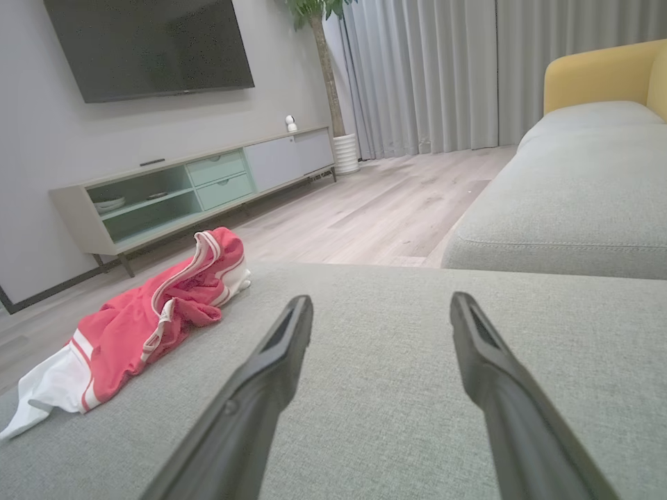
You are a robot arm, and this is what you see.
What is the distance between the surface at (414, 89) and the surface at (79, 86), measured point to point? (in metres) 2.86 meters
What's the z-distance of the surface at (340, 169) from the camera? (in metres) 3.53 meters
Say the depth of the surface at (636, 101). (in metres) 1.83 meters
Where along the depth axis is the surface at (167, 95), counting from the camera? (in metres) 2.34 meters
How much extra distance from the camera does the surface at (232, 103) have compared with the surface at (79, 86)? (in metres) 0.86 meters
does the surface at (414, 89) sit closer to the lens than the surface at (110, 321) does nope
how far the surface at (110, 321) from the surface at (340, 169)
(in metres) 3.25 meters
